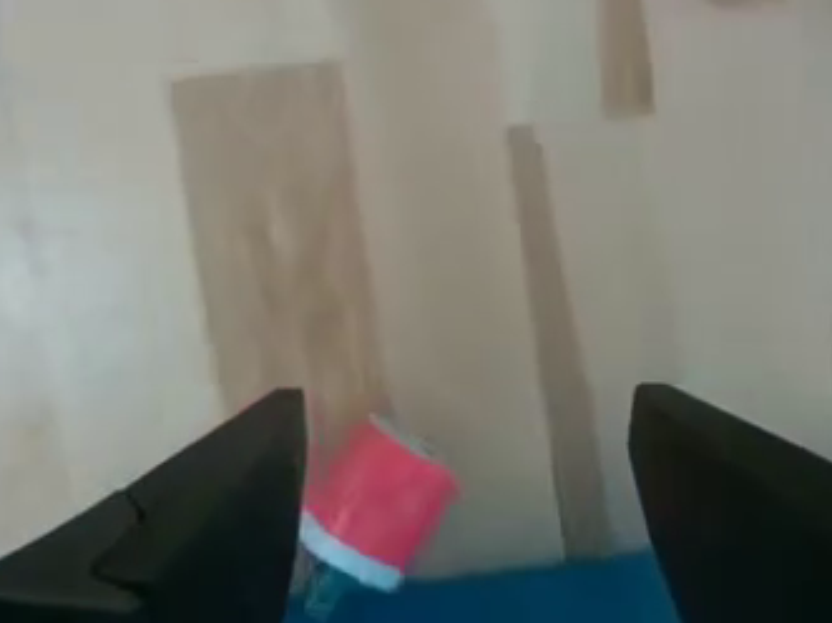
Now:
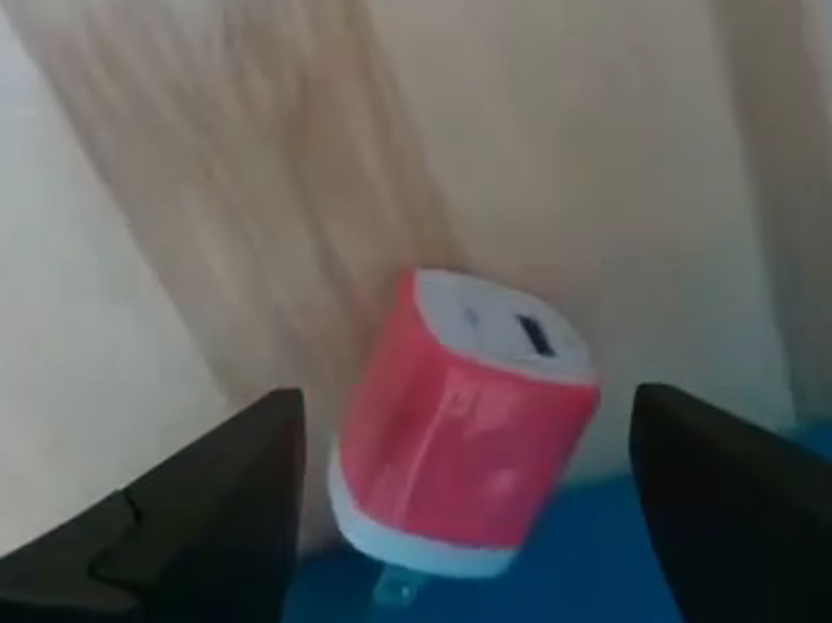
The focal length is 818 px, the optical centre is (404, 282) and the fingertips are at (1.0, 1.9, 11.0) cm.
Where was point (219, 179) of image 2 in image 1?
[270, 341]
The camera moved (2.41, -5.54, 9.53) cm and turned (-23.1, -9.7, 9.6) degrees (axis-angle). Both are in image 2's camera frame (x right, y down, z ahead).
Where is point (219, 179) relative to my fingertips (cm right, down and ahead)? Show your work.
In image 1: (270, 341)
Lens distortion: small
With the camera's turn undone = (270, 341) rotated by (23.1, 9.7, -9.6) degrees = (391, 14)
Parallax in x = 391 − 219 = 172 px
Pixels from centre = 391 − 404 = -13 px
Depth = (focal length × move right − pixels from centre × move ahead) ÷ parallax = (818 × 2.41 − (-13) × 9.53) ÷ 172 = (1971.38 − (-123.89)) ÷ 172 = 2095.27 ÷ 172 = 12.2 cm
Right of the camera = (x − centre x) × depth ÷ focal length = (219 − 404) × 12.2 ÷ 818 = -2.8 cm
Down from the camera = (y − centre y) × depth ÷ focal length = (179 − 282) × 12.2 ÷ 818 = -1.5 cm
From the fingertips = (right, down, depth) − fingertips = (-2.8, -1.5, 12.2) − (1.0, 1.9, 11.0) = (-3.8, -3.4, 1.2) cm
Between the fingers? no
